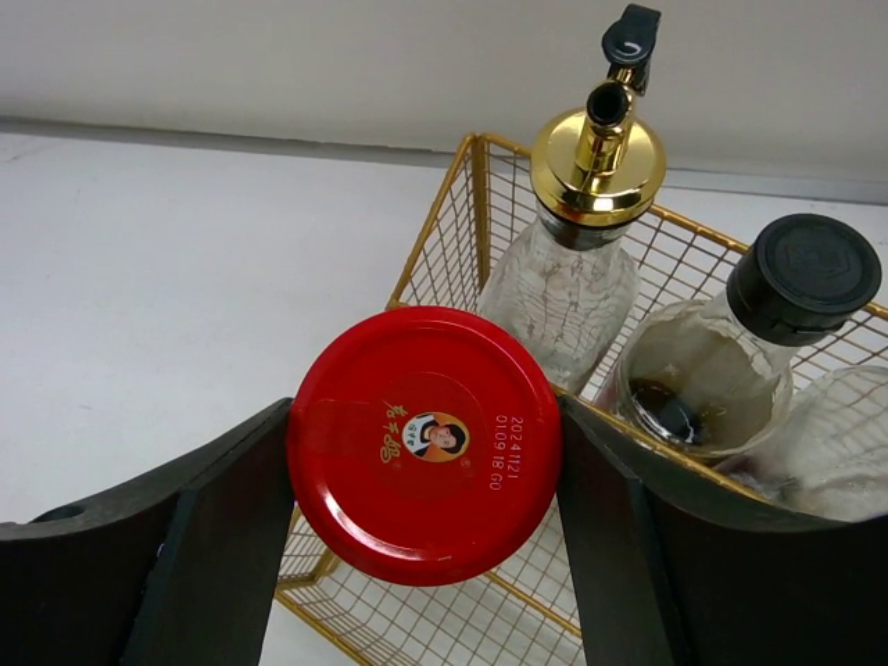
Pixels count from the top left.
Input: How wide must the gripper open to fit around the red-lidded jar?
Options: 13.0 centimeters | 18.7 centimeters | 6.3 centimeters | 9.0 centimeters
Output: 6.3 centimeters
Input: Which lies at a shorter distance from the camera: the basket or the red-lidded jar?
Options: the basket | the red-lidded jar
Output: the red-lidded jar
